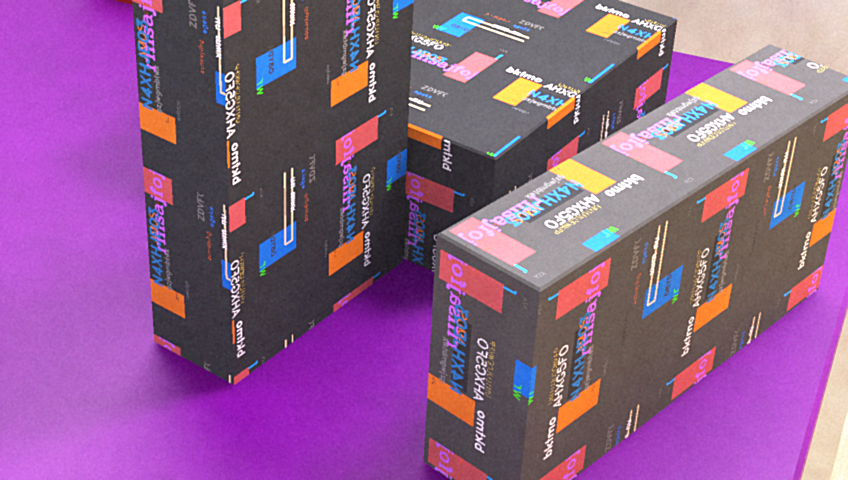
The 3D distance between the box near (632, 271) and the spot at (629, 432) comes to 7.3cm.
The 3D distance between the spot at (133, 221) and the spot at (680, 163) comes to 23.1cm.
The 3D distance between the spot at (582, 280) and the spot at (465, 305) comes to 3.6cm.
The 3D distance between the spot at (823, 6) and the spot at (206, 456) comes to 40.9cm.
Of the box near (632, 271) and the spot at (823, 6), the camera is closer to the box near (632, 271).
Measured from the camera, the spot at (629, 432) is 53.9cm away.
Out of the spot at (133, 221) and the spot at (465, 305), the one further from the camera is the spot at (133, 221).
From the lens, the spot at (582, 280) is about 46.9cm away.
